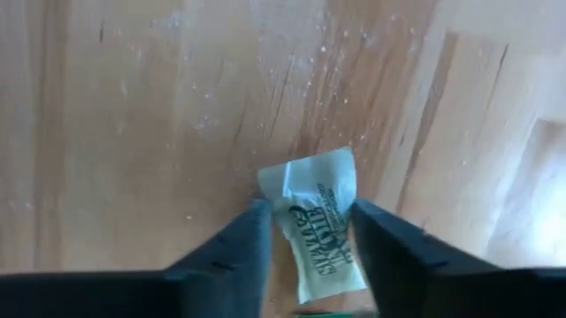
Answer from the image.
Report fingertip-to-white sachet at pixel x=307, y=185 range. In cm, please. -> 1.9cm
